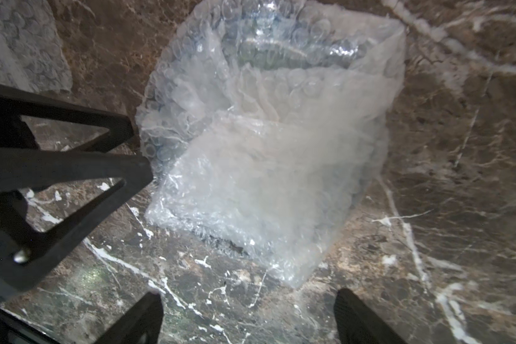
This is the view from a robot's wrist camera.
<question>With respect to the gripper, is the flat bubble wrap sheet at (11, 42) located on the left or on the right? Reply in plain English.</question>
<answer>The side of the gripper that the flat bubble wrap sheet at (11, 42) is on is the left.</answer>
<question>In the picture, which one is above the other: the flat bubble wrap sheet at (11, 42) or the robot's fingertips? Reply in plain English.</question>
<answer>The flat bubble wrap sheet at (11, 42) appears above the robot's fingertips in the picture.</answer>
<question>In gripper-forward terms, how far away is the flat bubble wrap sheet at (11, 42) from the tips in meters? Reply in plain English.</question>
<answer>In the pointing direction, the distance still to close between the jaws and the flat bubble wrap sheet at (11, 42) is 0.144m.</answer>
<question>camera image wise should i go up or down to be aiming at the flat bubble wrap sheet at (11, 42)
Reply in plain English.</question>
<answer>To line up on the flat bubble wrap sheet at (11, 42), the camera view shows the gripper should go up.</answer>
